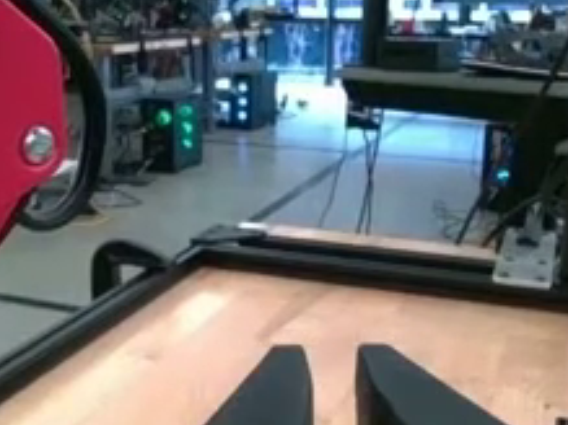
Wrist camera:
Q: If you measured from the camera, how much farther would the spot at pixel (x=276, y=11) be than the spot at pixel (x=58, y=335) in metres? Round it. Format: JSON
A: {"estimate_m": 4.6}
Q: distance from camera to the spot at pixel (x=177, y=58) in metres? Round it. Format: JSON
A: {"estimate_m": 5.2}
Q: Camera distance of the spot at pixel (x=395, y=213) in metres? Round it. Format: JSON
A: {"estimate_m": 3.6}
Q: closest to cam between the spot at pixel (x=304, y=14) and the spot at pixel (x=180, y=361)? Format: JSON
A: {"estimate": "spot at pixel (x=180, y=361)"}
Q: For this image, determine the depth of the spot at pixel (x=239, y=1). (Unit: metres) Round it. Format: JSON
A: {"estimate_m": 5.2}
